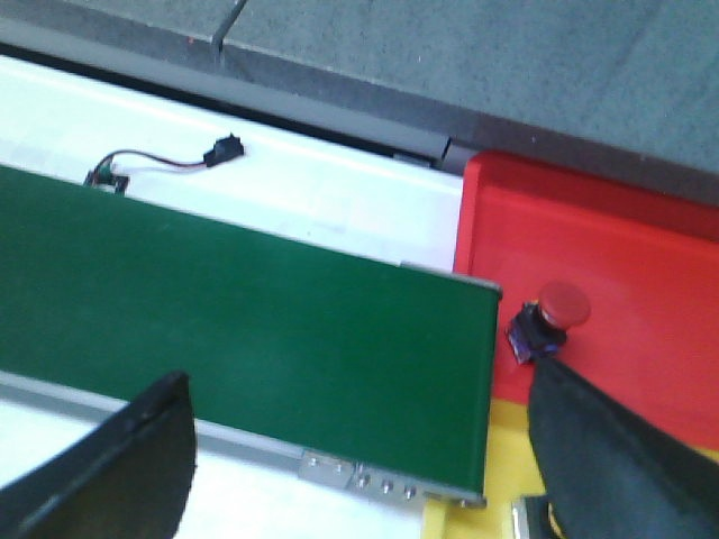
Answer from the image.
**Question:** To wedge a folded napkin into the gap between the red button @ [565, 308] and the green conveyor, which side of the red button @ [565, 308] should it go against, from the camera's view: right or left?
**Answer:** left

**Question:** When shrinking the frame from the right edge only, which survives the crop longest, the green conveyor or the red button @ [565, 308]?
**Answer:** the green conveyor

